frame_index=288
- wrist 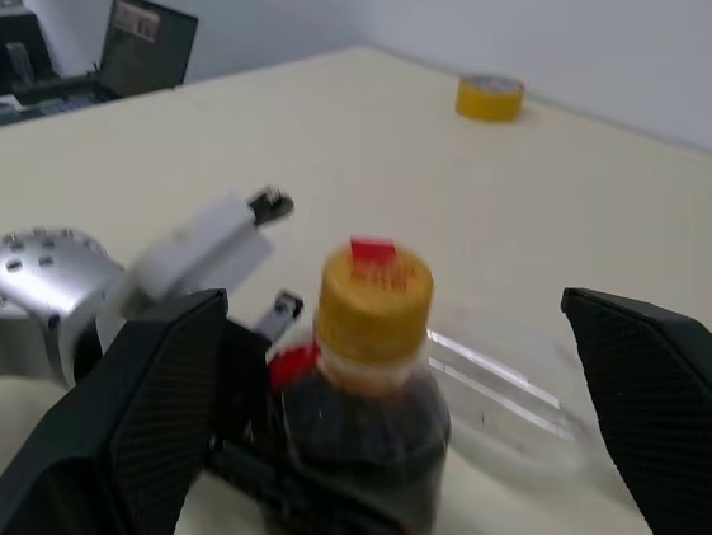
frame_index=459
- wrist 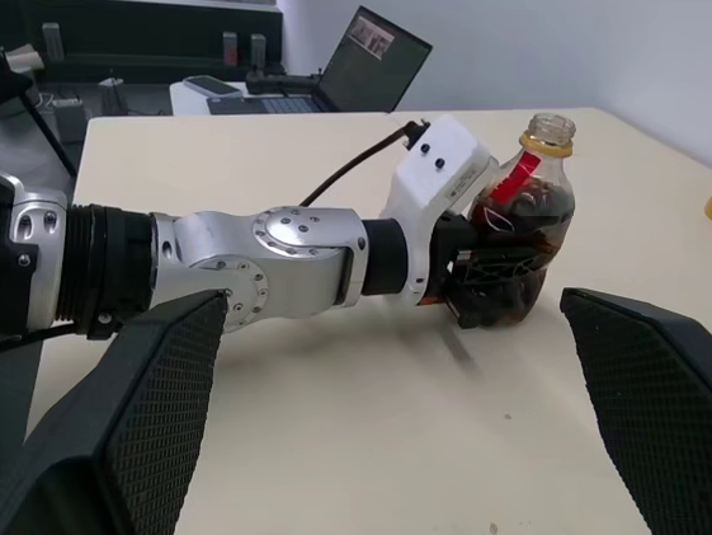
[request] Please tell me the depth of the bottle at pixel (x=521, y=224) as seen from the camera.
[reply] Roughly 11.9 inches
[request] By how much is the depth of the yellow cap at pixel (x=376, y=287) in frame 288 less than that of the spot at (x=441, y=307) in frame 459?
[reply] 10.0 inches
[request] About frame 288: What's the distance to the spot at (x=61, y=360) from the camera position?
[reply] Roughly 7.6 inches
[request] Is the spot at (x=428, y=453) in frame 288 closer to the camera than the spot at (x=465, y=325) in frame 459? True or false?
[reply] True
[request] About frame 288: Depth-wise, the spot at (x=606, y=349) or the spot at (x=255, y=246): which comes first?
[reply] The spot at (x=606, y=349)
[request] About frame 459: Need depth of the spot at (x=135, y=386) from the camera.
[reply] Roughly 2.5 inches
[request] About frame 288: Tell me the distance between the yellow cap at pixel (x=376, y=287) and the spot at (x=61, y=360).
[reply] Roughly 5.6 inches
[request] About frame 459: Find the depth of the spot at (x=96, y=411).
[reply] Roughly 2.4 inches
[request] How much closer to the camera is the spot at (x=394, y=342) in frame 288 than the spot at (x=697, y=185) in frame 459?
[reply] 19.8 inches
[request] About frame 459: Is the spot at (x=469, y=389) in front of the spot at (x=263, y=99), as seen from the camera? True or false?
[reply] True
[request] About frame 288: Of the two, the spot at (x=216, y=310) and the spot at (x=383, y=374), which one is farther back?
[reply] The spot at (x=383, y=374)
